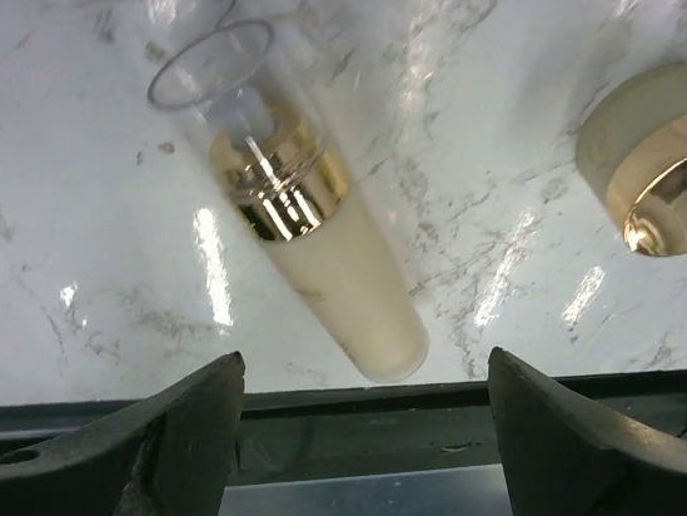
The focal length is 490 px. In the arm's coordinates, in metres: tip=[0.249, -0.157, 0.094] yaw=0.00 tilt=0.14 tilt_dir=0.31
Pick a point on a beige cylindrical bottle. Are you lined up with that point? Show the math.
Beige cylindrical bottle: at (670, 149)
Spot straight below the gripper: (347, 254)
Offset right in the image ≈ 0.108 m
Offset up in the image ≈ 0.037 m
Image right, in the arm's axes = (cos(yaw), sin(yaw)) = (cos(0.00), sin(0.00)) = (1.000, 0.000)
Image up, in the arm's axes = (-sin(yaw), cos(yaw)) = (0.000, 1.000)
Move = offset right × image right + offset up × image up = 0.108 × (1.000, 0.000) + 0.037 × (0.000, 1.000) = (0.108, 0.037) m
Target = tip + move = (0.249, -0.157) + (0.108, 0.037) = (0.357, -0.120) m
Length of the move = √(0.108² + 0.037²) = 0.114 m
Lined up (within 0.02 m)? 0.114 ≥ 0.02, so no
